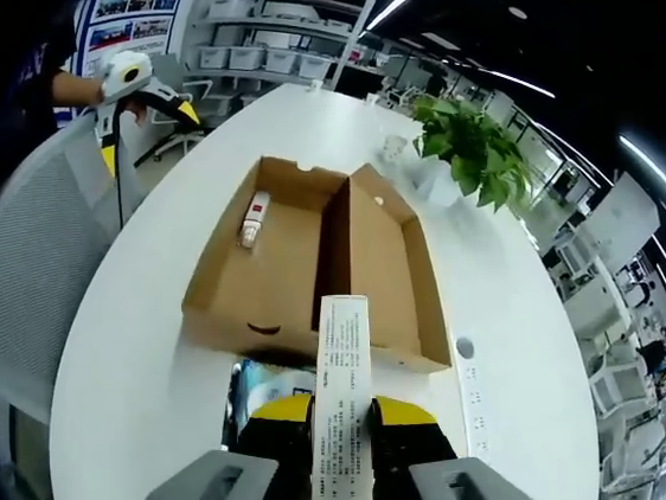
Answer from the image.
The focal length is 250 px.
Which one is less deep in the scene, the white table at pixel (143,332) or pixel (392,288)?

the white table at pixel (143,332)

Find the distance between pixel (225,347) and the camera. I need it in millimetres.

237 mm

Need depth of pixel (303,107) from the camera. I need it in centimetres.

95.8 cm

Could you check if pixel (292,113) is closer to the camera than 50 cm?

no

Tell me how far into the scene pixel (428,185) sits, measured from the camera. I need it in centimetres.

63.4 cm

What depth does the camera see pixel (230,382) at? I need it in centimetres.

22.7 cm

